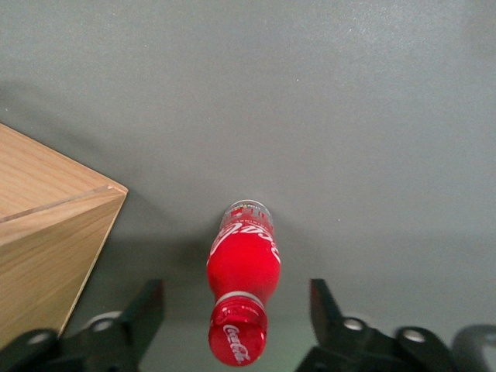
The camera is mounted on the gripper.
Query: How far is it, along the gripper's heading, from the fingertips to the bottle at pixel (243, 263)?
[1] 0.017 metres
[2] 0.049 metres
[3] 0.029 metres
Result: [3] 0.029 metres
